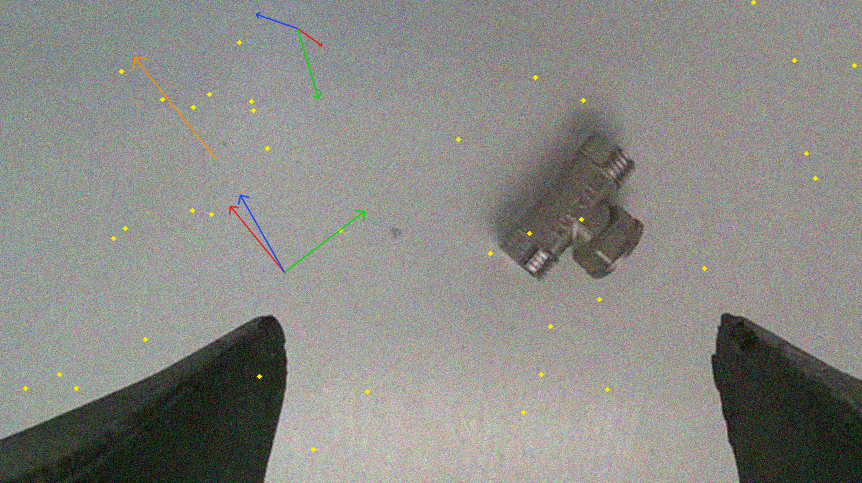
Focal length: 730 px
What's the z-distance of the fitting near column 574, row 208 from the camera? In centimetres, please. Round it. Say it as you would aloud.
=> Twenty-four centimetres.
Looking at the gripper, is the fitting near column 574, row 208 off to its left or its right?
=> Right.
